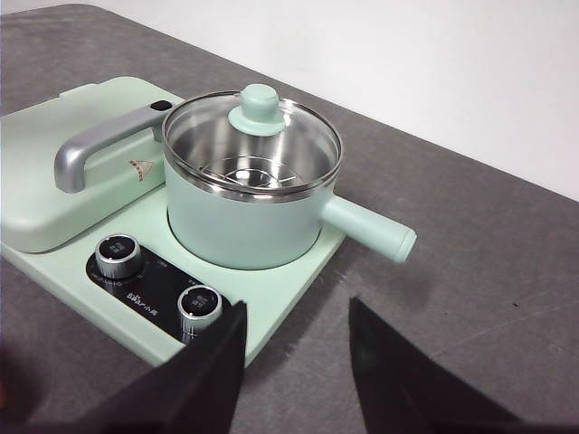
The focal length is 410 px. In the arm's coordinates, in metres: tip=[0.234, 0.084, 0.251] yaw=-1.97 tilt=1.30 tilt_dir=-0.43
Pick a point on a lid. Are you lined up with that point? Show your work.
Lid: pixel (288, 157)
Where the gripper would land if lowered vertically: below the picture
Gap right in the picture ≈ 0.001 m
Gap up in the picture ≈ 0.277 m
Picture right, in the arm's axes = (cos(yaw), sin(yaw)) = (cos(-1.97), sin(-1.97)) = (-0.389, -0.921)
Picture up, in the arm's axes = (-sin(yaw), cos(yaw)) = (0.921, -0.389)
Move = gap right × picture right + gap up × picture up = 0.001 × (-0.389, -0.921) + 0.277 × (0.921, -0.389) = (0.255, -0.109) m
Goal = tip + move = (0.234, 0.084) + (0.255, -0.109) = (0.489, -0.025) m
Distance to move = √(0.255² + (-0.109)²) = 0.277 m
Lined up (within 0.02 m)? 0.277 ≥ 0.02, so no
